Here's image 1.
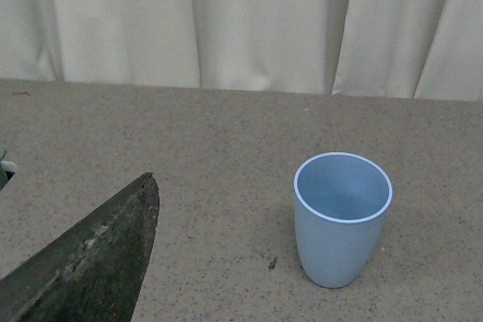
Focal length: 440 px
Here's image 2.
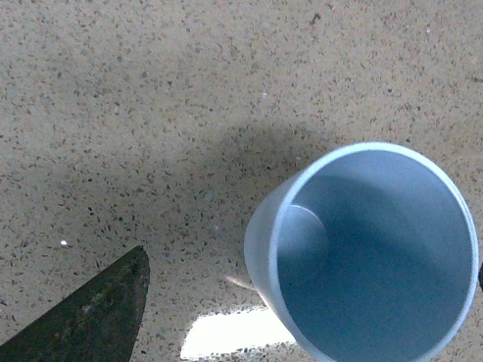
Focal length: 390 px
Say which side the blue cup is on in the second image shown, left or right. right
